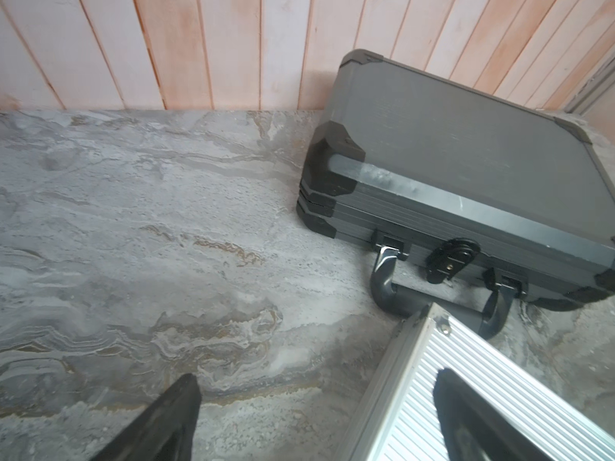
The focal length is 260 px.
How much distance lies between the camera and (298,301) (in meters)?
0.244

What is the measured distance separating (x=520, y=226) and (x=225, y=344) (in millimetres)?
258

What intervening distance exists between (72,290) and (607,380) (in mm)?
508

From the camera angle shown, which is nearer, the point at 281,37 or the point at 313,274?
the point at 313,274

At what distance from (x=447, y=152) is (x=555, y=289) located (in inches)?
6.68

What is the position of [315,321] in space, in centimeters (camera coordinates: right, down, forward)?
(0.8, 7.9, 23.6)

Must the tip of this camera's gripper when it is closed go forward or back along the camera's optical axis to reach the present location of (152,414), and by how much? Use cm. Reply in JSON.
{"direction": "back", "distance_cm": 2.3}

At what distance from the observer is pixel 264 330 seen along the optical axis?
8.89 inches

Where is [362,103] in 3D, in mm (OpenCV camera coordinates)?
(54, -115, 250)

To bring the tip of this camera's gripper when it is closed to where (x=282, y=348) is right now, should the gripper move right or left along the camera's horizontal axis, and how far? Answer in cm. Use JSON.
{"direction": "left", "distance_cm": 2.5}

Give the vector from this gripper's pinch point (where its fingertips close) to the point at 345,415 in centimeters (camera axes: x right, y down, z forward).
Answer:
(2.7, 8.5, 10.6)

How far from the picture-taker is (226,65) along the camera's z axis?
35.5 centimetres

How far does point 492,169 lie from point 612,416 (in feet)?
0.811

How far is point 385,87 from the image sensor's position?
0.890 ft

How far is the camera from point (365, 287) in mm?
262

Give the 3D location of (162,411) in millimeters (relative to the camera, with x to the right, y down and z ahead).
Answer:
(-40, 47, 72)

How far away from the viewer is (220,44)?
1.097 feet

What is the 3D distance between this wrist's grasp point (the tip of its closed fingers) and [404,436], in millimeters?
92

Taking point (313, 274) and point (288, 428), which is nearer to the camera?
point (288, 428)

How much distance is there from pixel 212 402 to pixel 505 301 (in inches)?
10.60

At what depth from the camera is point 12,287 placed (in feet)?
0.707

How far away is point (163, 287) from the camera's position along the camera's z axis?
233mm

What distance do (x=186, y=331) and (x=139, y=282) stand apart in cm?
6.1

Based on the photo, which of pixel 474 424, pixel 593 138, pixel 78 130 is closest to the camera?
pixel 474 424

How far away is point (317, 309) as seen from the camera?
0.242 m

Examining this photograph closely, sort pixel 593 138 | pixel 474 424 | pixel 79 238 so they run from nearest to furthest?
pixel 474 424
pixel 79 238
pixel 593 138

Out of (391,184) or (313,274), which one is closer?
(391,184)
